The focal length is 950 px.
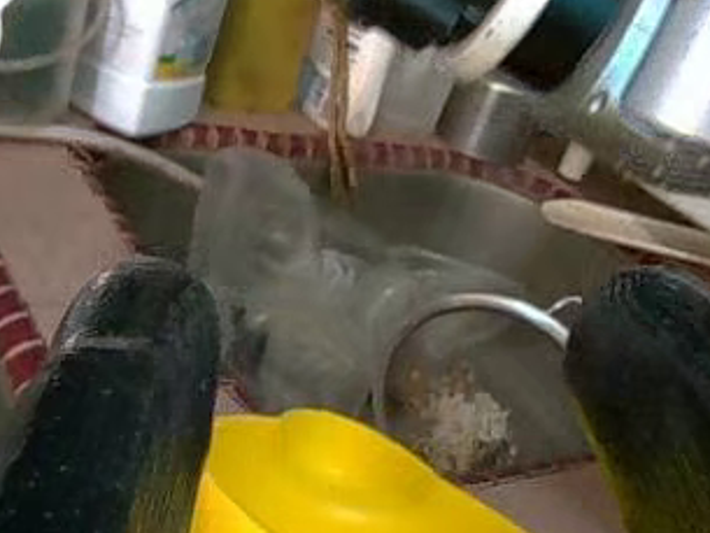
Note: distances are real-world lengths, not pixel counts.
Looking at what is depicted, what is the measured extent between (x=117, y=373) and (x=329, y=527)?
8.65 inches

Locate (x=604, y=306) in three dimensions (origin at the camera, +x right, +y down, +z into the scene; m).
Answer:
(0.027, 0.004, 0.100)

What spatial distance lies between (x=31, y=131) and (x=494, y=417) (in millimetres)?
378

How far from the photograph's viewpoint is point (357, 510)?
287 mm

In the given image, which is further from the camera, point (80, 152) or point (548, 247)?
point (548, 247)

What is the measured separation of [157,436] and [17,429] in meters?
0.010

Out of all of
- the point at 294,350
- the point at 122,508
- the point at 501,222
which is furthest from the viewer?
the point at 501,222

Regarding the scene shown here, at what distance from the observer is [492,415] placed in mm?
685

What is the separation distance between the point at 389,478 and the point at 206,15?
368 mm

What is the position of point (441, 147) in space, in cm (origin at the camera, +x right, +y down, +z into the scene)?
(7.0, -9.9, 77.1)

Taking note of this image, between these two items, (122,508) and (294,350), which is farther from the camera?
(294,350)

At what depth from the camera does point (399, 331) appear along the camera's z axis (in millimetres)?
681

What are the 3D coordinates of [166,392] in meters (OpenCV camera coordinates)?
(-0.015, 0.010, 0.076)

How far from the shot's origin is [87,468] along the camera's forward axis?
6.4 cm

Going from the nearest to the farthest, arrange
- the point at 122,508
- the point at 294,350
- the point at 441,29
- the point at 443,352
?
the point at 122,508 → the point at 441,29 → the point at 294,350 → the point at 443,352

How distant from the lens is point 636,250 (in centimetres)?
70.9

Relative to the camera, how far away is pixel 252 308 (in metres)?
0.616

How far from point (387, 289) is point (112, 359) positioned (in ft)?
2.089

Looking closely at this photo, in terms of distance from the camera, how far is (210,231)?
58.5cm

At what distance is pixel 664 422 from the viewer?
8.3 centimetres

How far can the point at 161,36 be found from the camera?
0.544 m

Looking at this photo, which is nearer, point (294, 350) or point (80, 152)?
point (80, 152)

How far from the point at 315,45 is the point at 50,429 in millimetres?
654
